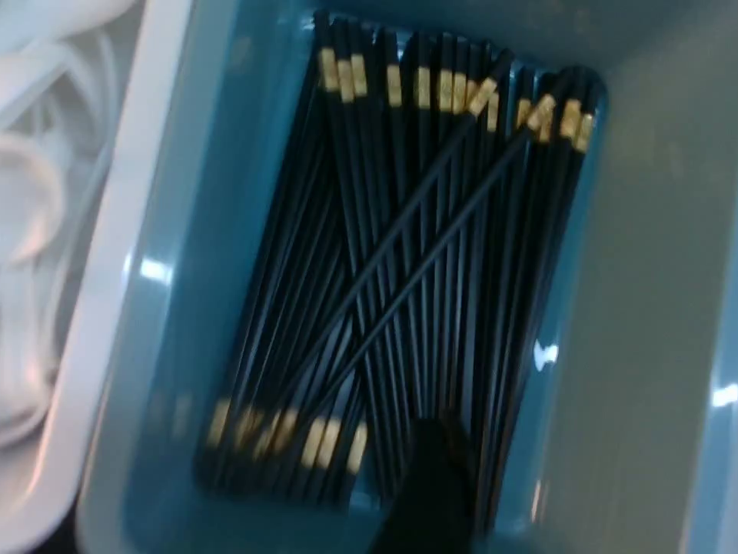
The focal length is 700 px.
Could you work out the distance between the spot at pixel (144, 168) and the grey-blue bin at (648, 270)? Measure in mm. 217 mm or so.
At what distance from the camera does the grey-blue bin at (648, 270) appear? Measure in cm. About 31.2 cm from the camera.
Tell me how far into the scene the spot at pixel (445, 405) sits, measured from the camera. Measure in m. The camera is 0.339 m from the spot at pixel (445, 405).
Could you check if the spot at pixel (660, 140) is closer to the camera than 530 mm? Yes
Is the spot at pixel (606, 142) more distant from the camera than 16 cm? Yes
